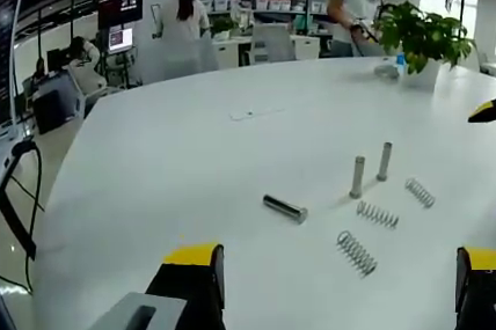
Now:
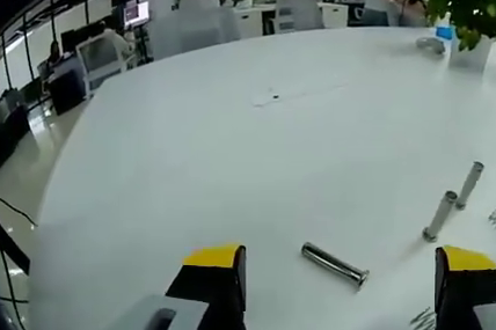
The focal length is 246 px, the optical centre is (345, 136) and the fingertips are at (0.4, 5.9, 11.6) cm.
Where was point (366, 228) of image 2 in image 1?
[309, 190]
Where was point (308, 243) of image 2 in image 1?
[267, 195]
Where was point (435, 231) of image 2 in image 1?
[356, 190]
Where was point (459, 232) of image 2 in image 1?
[379, 195]
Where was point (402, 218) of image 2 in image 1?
[336, 185]
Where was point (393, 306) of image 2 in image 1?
[323, 233]
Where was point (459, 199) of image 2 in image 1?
[379, 173]
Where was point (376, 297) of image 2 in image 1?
[311, 227]
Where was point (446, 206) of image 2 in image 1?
[359, 167]
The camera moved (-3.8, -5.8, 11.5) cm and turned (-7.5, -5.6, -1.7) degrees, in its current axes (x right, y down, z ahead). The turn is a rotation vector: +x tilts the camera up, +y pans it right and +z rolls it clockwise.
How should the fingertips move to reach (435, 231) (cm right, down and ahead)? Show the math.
In image 1: (356, 190)
Lens distortion: too large to triangulate
Depth ≈ 20.1 cm
Right of the camera ≈ 8.2 cm
Down from the camera ≈ 8.6 cm
From the fingertips = (right, down, depth) - fingertips = (8.2, 8.6, 20.1) - (0.4, 5.9, 11.6) = (7.8, 2.7, 8.5) cm
Between the fingers? no
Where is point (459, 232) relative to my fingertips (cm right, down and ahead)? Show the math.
In image 1: (379, 195)
Lens distortion: too large to triangulate
Depth ≈ 21.6 cm
Right of the camera ≈ 11.6 cm
Down from the camera ≈ 9.7 cm
From the fingertips = (right, down, depth) - fingertips = (11.6, 9.7, 21.6) - (0.4, 5.9, 11.6) = (11.2, 3.8, 10.0) cm
Between the fingers? no
